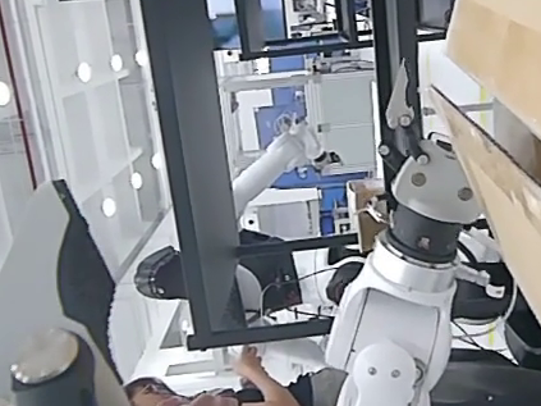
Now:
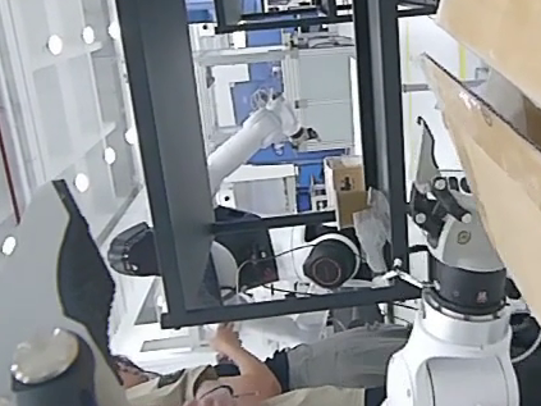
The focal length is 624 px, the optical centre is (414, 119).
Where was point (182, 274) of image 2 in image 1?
[207, 297]
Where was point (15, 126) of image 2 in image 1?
[45, 152]
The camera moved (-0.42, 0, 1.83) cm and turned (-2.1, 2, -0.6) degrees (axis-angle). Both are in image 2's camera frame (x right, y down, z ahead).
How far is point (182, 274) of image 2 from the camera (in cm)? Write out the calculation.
In image 1: (207, 297)
Lens distortion: small
With the camera's turn undone = (207, 297) rotated by (2.1, -2, 0.6) degrees = (183, 272)
Shift in y = 272 - 274 = -2 px, too small to triangulate
Depth ~ 85.9 cm
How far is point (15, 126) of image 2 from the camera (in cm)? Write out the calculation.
In image 1: (45, 152)
Lens distortion: too large to triangulate
Depth ~ 503.8 cm
